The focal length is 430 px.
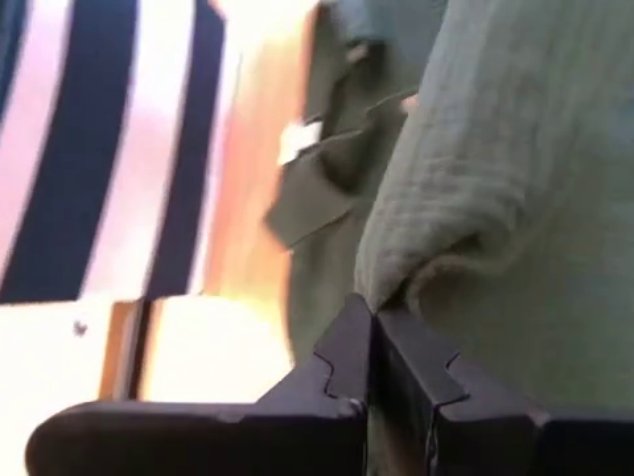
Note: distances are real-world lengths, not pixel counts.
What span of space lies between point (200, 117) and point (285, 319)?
0.242m

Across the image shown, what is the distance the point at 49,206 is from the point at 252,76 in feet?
0.928

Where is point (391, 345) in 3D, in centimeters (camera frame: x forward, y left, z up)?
(7.8, -1.4, -2.0)

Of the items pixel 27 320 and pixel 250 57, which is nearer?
pixel 250 57

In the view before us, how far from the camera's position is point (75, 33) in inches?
12.86

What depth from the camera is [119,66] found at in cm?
36.4

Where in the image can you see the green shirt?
(410,275)

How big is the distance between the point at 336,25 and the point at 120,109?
21.7 cm

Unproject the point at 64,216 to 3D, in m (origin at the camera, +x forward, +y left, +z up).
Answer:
(0.337, 0.201, 0.017)

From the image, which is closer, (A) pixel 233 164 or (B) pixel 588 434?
(B) pixel 588 434

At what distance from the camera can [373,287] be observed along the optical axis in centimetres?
10.2

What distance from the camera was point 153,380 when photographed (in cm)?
54.3

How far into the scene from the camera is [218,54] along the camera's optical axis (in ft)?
1.588

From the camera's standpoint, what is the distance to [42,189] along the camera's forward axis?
31.9 cm

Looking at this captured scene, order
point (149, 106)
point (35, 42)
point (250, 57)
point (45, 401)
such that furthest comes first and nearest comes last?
1. point (45, 401)
2. point (250, 57)
3. point (149, 106)
4. point (35, 42)

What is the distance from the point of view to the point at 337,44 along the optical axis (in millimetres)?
410

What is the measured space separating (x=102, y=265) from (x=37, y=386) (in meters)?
0.553

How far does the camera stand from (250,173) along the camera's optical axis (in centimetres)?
48.3
